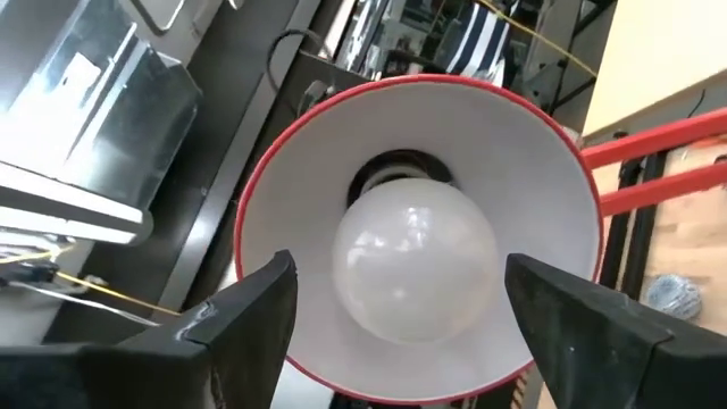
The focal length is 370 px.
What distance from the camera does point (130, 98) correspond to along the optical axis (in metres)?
2.372

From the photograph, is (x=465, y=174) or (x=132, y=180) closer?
(x=465, y=174)

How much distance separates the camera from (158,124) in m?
2.809

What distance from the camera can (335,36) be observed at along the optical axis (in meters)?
4.074

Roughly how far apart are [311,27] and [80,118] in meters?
2.667

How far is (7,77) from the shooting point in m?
1.582

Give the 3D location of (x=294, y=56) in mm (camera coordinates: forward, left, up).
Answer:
(3729, 770, 1523)

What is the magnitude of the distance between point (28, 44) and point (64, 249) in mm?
1778

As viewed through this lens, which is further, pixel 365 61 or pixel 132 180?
pixel 365 61

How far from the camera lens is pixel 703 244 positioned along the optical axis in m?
0.537

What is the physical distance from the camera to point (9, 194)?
127.5cm

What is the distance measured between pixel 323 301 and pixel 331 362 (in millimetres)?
23

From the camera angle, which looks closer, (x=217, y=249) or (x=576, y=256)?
(x=576, y=256)

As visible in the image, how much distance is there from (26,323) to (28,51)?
2.379 m

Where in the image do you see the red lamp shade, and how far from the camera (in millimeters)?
(545, 205), 132 millimeters

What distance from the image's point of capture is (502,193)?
142 millimetres

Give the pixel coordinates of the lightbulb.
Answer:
(415, 273)

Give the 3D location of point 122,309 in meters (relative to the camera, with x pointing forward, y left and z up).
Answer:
(3.145, 2.147, -0.897)

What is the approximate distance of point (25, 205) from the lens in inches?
53.20
